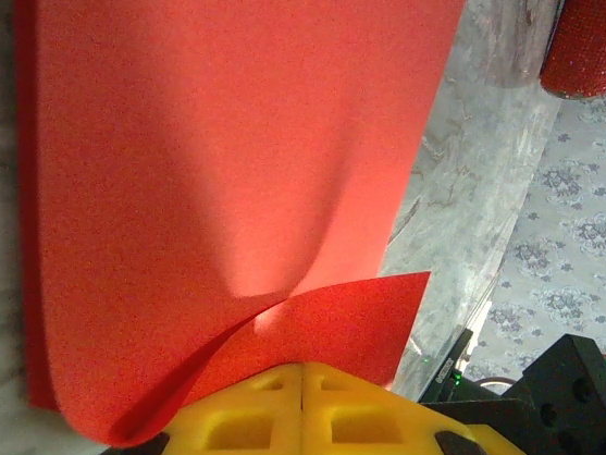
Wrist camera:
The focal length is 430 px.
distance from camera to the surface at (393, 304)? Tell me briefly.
Looking through the camera, the surface at (393, 304) is about 4.6 inches away.

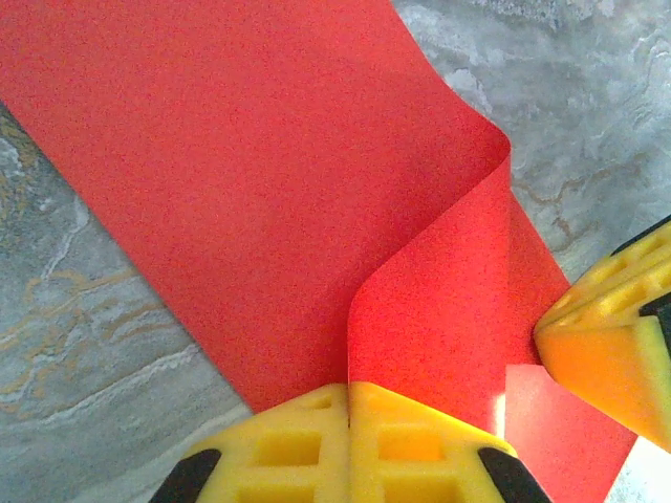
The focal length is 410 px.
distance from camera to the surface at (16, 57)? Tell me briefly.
Looking through the camera, the surface at (16, 57) is about 3.1 inches away.

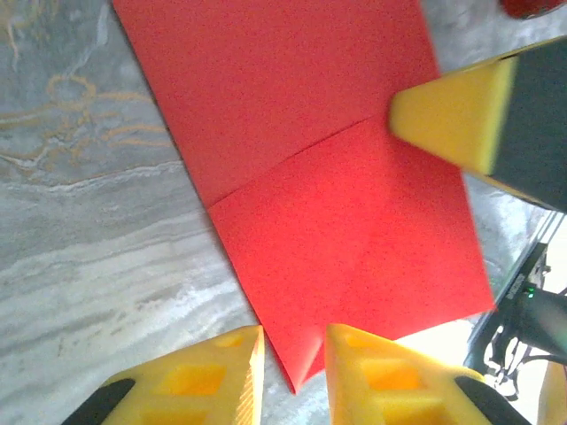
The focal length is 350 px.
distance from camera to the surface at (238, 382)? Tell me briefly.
Looking through the camera, the surface at (238, 382) is about 2.5 inches away.

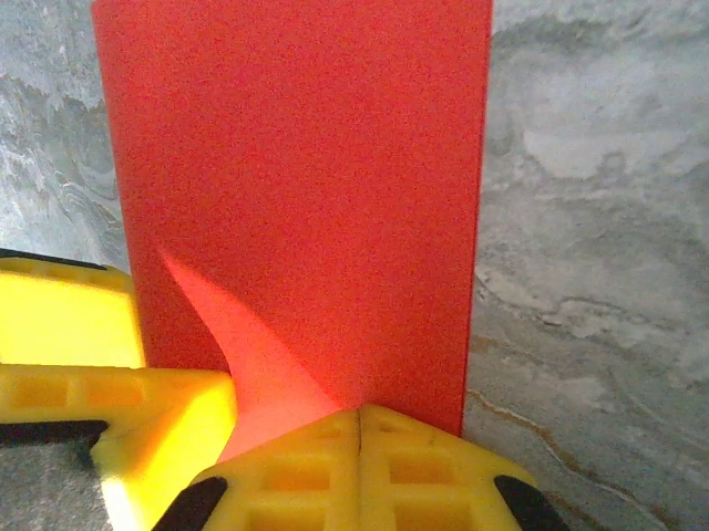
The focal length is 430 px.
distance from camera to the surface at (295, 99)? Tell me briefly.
Looking through the camera, the surface at (295, 99) is about 3.3 inches away.

